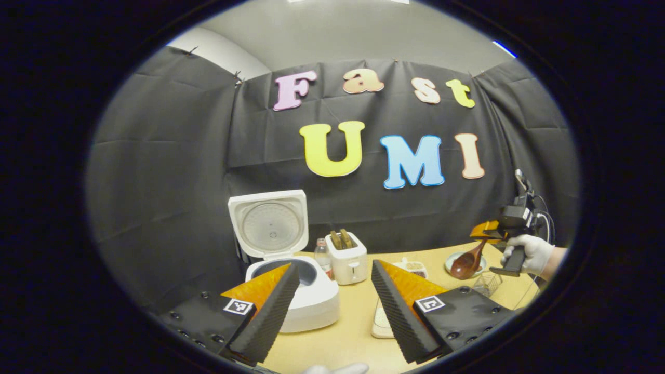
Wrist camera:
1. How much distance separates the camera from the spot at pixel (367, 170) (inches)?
Maybe 33.8 in.
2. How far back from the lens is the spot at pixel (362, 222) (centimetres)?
Somewhere near 88.9 cm.
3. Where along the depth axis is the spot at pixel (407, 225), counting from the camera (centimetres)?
I'd estimate 85.6 cm.
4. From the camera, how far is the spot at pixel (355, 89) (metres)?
It's 0.850 m away.
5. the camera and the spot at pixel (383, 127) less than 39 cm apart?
No
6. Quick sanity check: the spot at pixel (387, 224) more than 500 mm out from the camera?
Yes
